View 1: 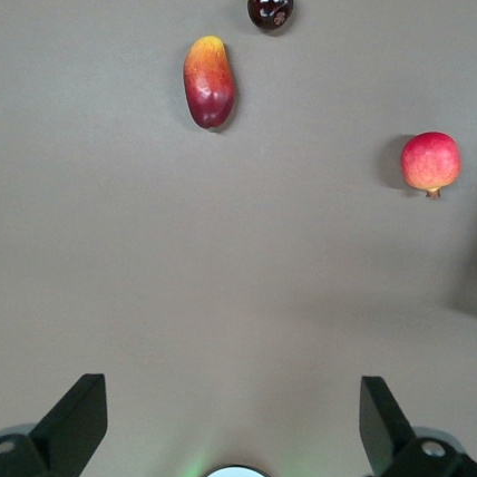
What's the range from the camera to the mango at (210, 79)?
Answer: 57.0 cm.
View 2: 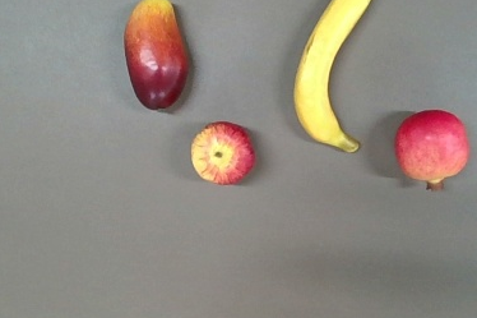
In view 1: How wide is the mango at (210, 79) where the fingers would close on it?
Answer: 6.8 cm.
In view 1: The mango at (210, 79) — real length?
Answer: 11.9 cm.
